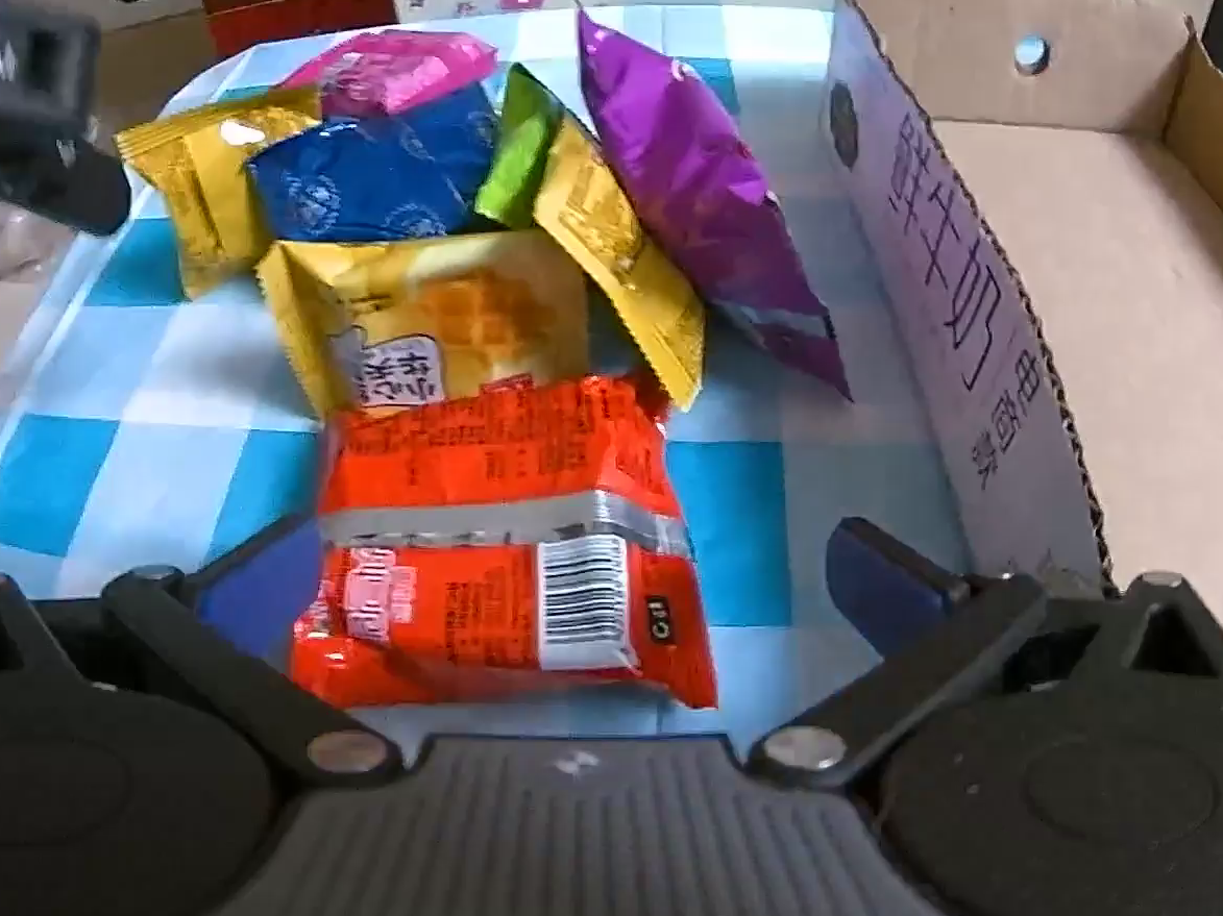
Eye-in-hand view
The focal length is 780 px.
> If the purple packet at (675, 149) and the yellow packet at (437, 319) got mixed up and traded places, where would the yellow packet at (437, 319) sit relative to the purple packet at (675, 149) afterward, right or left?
Right
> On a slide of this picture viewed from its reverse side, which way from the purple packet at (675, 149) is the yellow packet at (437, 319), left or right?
Right
